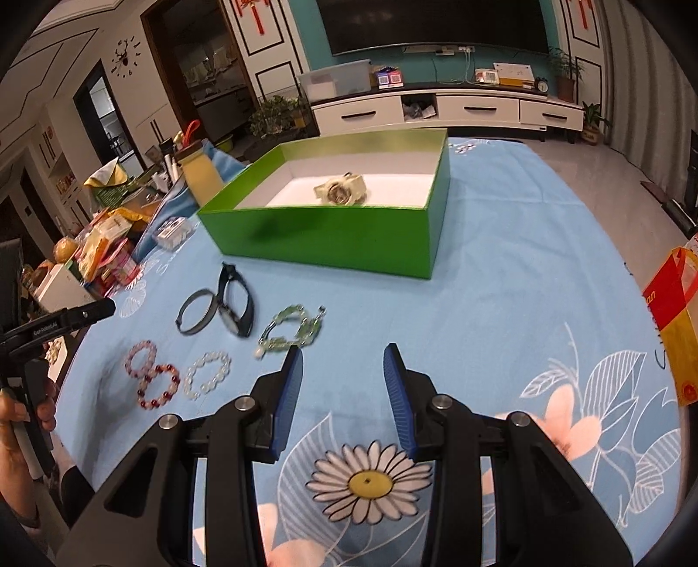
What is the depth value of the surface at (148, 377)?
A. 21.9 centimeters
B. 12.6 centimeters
A
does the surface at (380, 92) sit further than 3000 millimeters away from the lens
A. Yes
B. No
B
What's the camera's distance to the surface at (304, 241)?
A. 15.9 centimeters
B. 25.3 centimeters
B
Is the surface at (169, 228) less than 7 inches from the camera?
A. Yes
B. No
B
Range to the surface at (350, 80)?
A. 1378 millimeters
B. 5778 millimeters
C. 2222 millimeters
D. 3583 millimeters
A
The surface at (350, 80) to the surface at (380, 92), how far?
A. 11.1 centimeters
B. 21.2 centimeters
B
